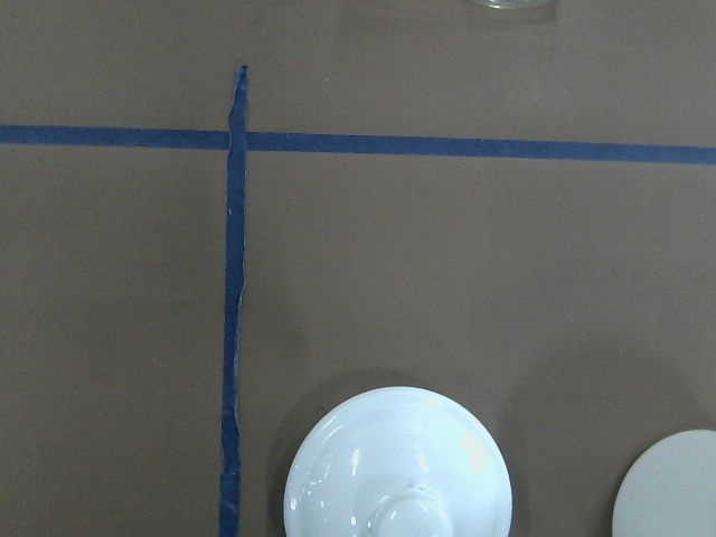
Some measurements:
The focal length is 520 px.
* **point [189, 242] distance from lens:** 26 centimeters
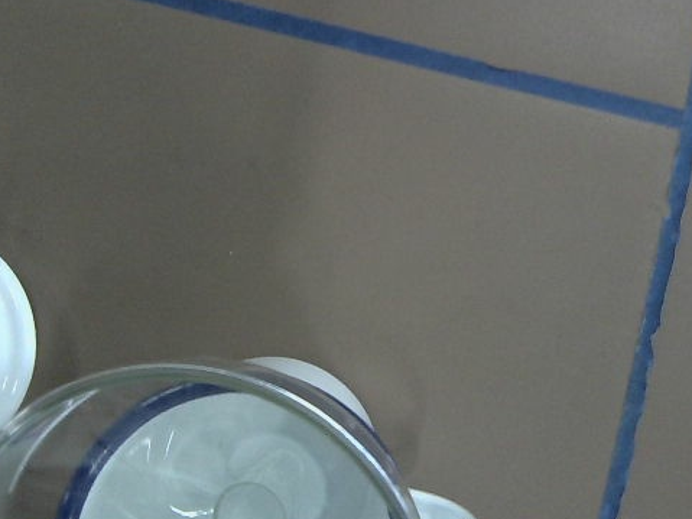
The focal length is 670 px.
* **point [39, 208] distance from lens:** 31 centimeters
